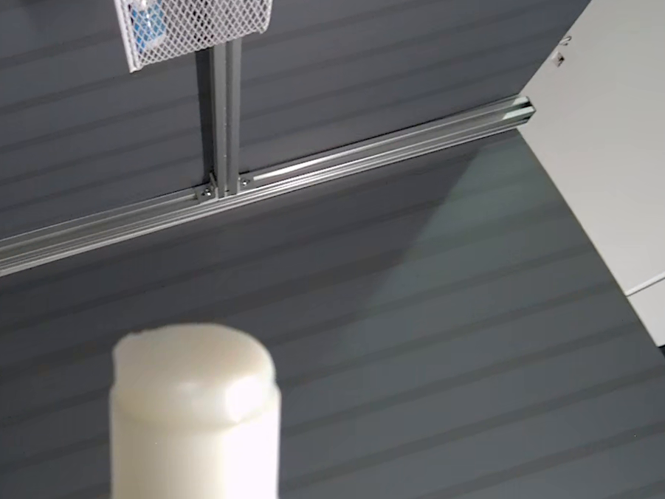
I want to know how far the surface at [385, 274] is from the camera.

762 mm.

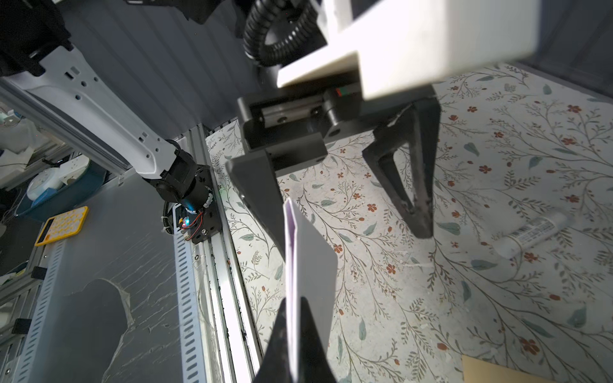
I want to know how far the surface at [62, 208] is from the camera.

659 mm.

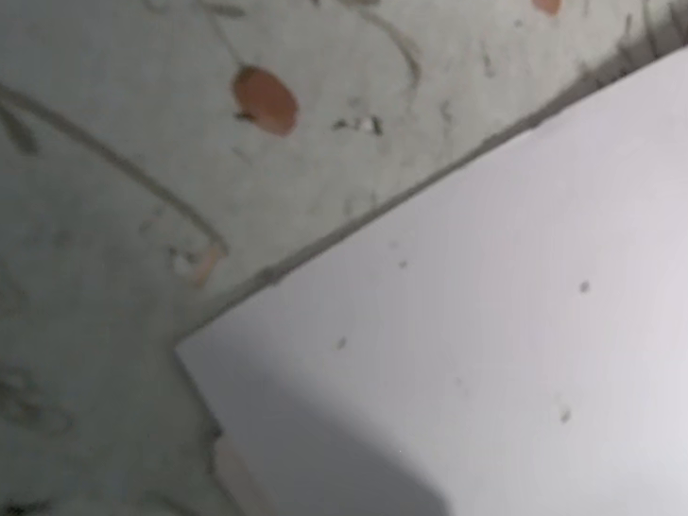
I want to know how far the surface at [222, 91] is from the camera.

72 mm.

